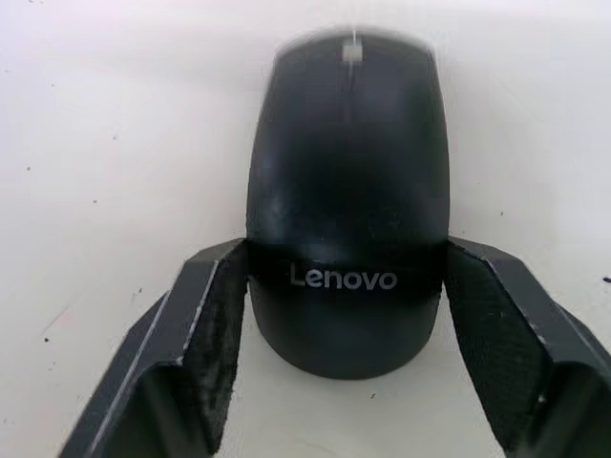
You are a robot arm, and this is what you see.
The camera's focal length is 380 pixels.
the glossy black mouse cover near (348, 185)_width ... 5.3 cm
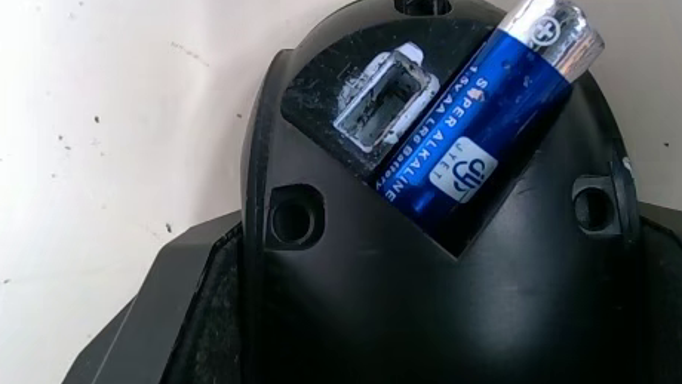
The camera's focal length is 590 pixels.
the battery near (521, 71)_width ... 1.2 cm
